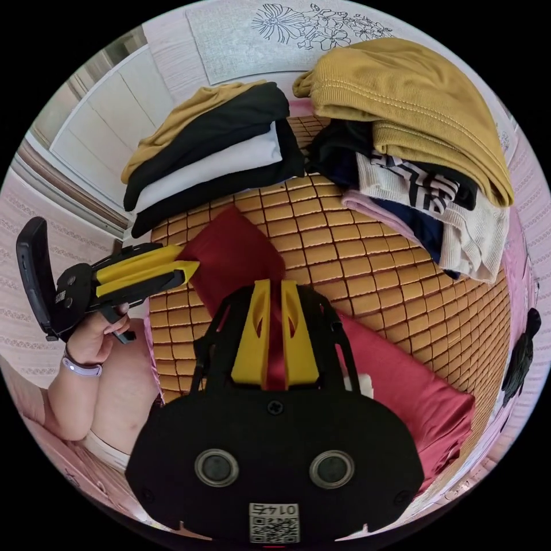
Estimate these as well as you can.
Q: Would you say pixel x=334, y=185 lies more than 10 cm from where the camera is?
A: Yep
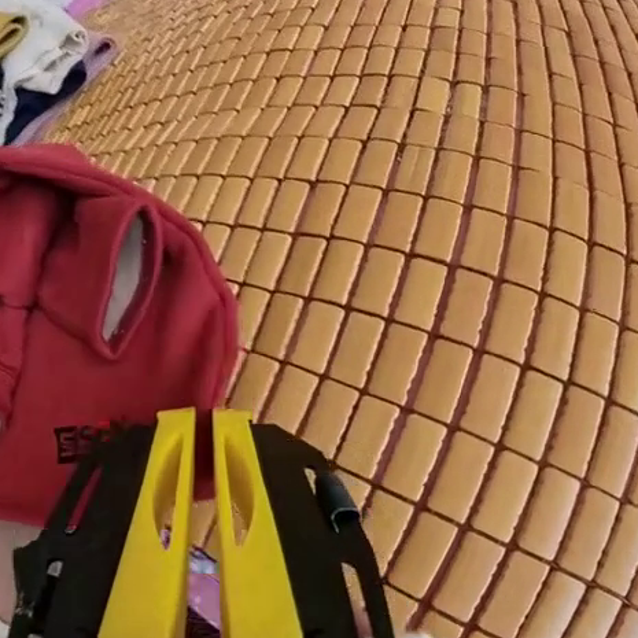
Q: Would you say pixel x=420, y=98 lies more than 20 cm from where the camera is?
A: Yep
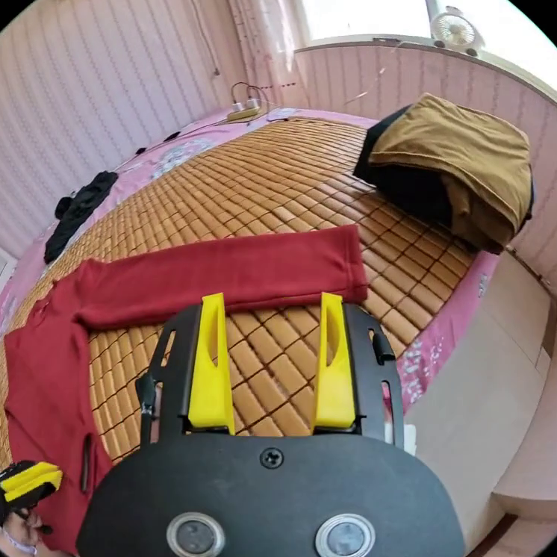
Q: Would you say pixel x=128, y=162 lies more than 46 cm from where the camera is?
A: Yep
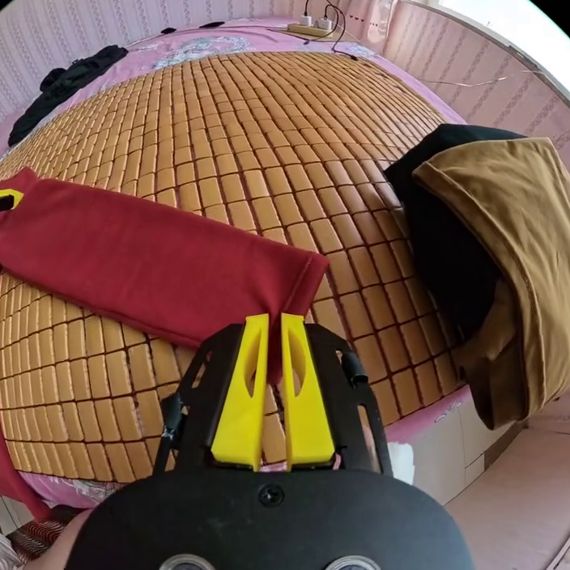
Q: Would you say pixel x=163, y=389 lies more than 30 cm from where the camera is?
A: Nope
